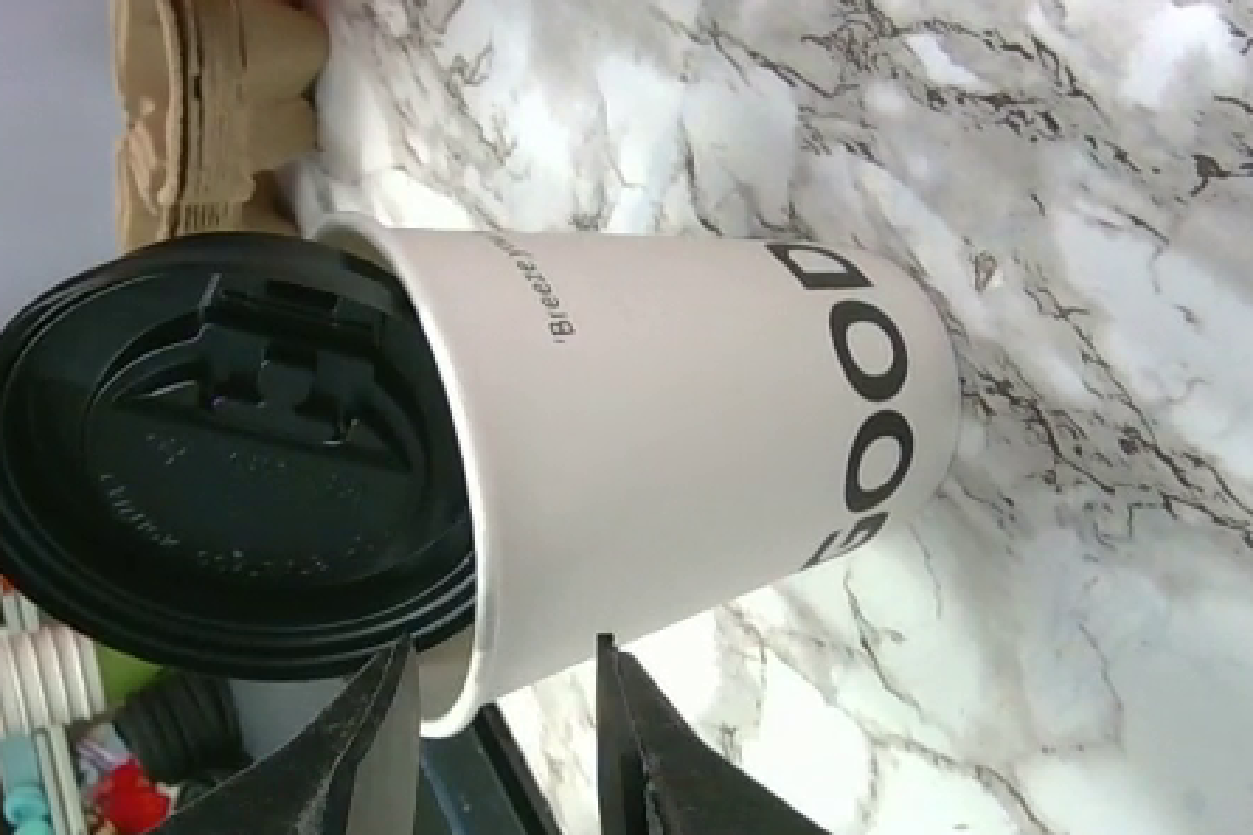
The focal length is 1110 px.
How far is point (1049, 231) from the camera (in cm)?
18.9
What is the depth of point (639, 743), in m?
0.109
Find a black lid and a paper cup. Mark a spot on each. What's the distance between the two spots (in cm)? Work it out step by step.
Black lid: pixel (209, 459), depth ≈ 17.5 cm
Paper cup: pixel (695, 417), depth ≈ 17.1 cm
Offset in the image plane ≈ 7.7 cm
Depth offset = 17.5 - 17.1 = 0.4 cm
Straight-line distance = √(offset in the image plane² + depth offset²) = √(7.7² + 0.4²) = 7.7 cm
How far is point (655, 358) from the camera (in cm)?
16.8
